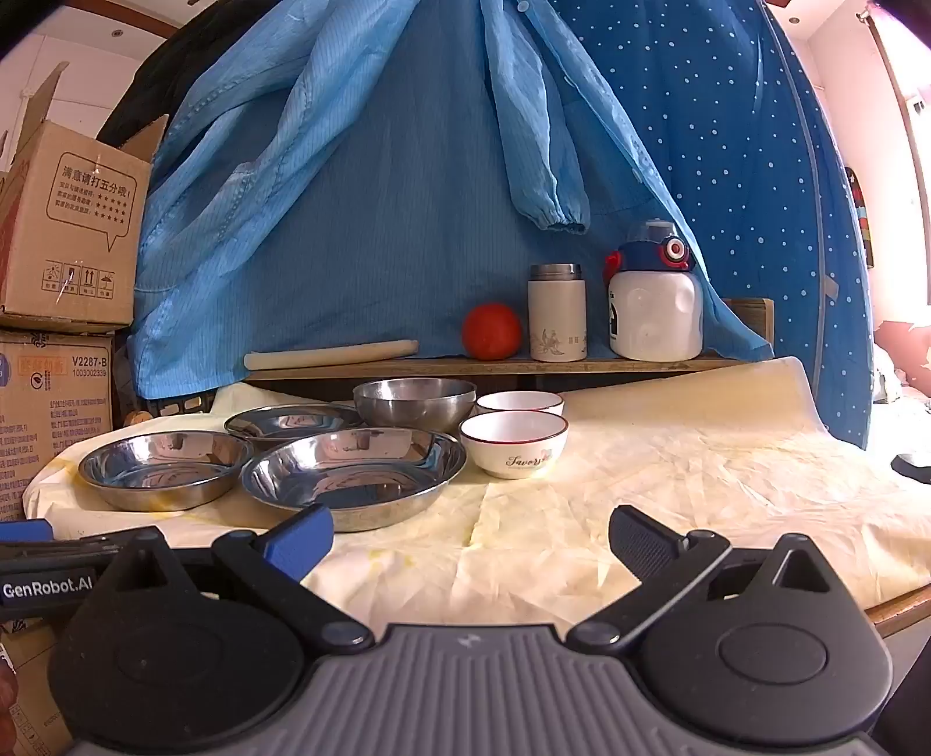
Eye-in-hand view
A grasp on the orange ball requires a jaw opening of about 2.7 in.
For the orange ball versus the shiny round steel plate at <373, 476>, closer to the camera is the shiny round steel plate.
